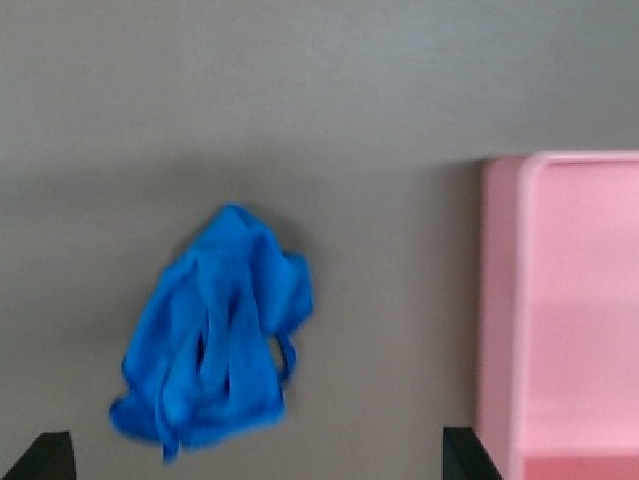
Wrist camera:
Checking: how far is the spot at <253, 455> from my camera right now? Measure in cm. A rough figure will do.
44

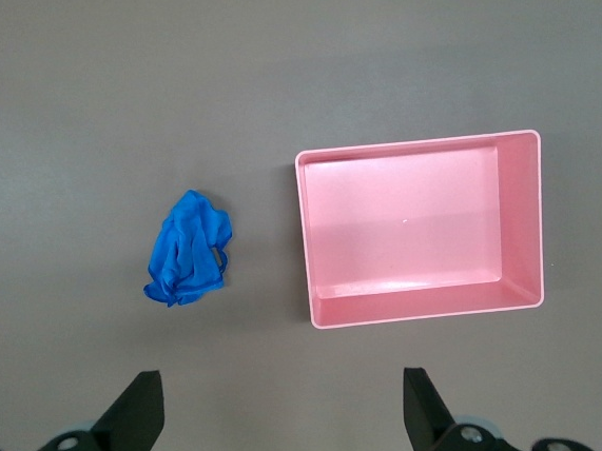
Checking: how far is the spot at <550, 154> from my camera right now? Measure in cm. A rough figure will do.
60

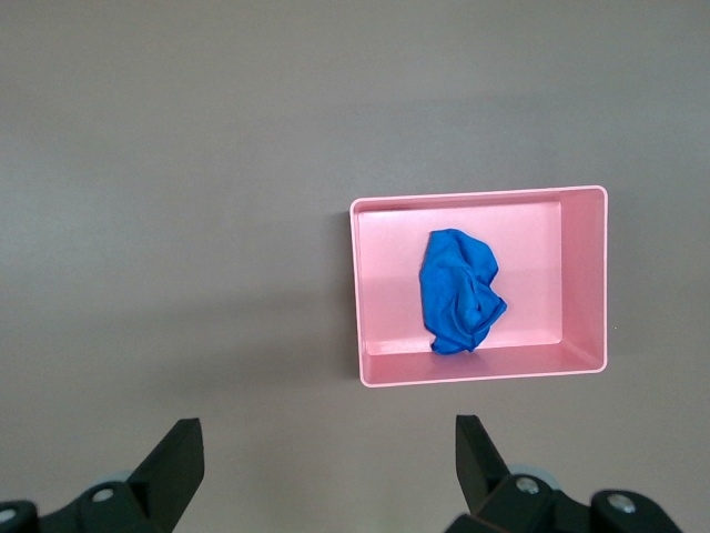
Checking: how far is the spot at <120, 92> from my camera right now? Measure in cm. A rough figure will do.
59

